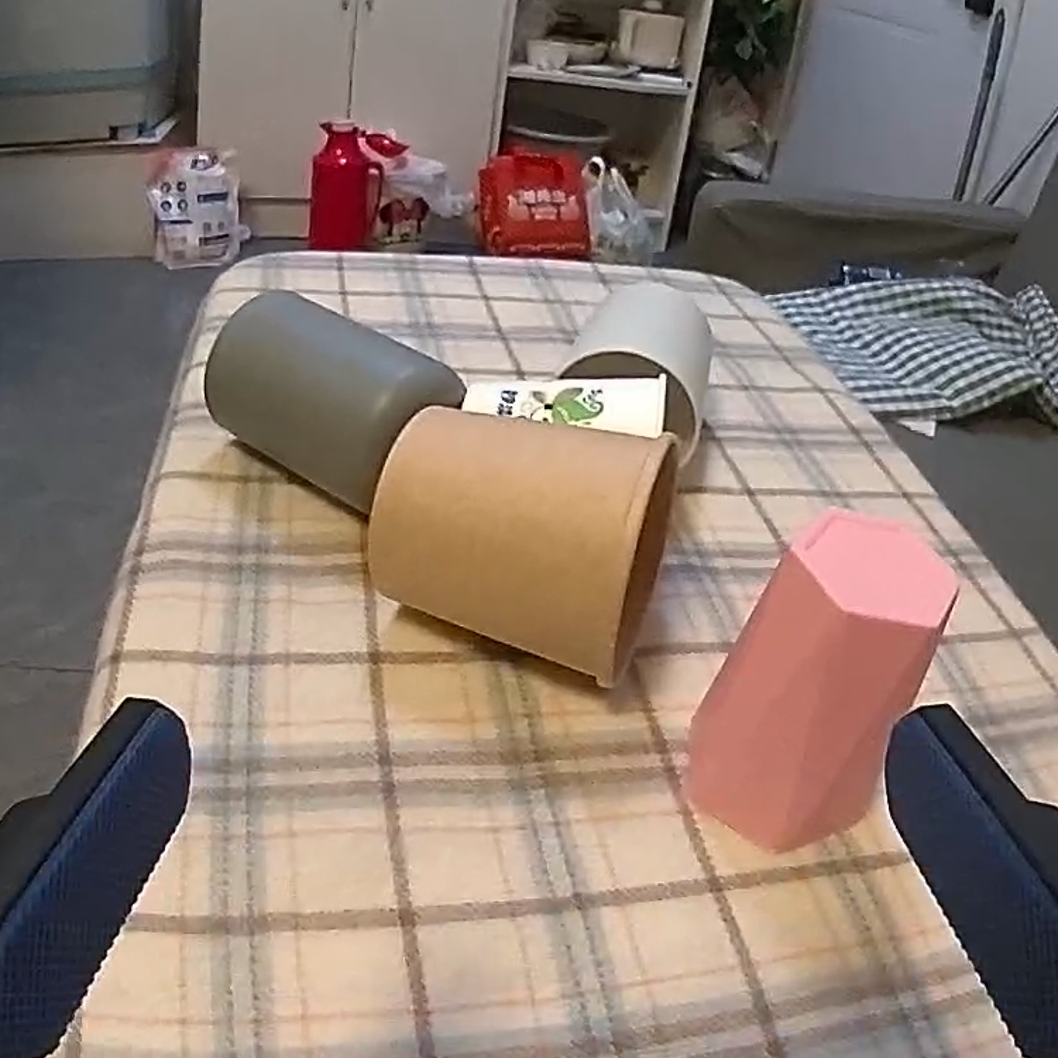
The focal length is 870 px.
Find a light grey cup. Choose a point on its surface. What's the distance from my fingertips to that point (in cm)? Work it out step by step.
Where the fingertips would meet: at (532, 690), depth ≈ 13.1 cm
Light grey cup: at (651, 354), depth ≈ 37.3 cm
Ahead = object depth - fingertip depth = 37.3 - 13.1 = 24.2 cm
Right of the fingertips ≈ 5.1 cm
Down from the fingertips ≈ -8.2 cm
Distance = √(ahead² + right² + down²) = √(24.2² + 5.1² + (-8.2)²) = 26.1 cm
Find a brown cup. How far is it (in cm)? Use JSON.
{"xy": [519, 536], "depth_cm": 26.7}
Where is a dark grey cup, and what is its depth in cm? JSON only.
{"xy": [323, 395], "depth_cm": 33.9}
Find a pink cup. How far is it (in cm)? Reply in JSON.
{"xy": [820, 677], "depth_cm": 22.1}
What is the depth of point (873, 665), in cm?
21.5
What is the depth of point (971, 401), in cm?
95.1
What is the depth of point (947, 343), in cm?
101.2
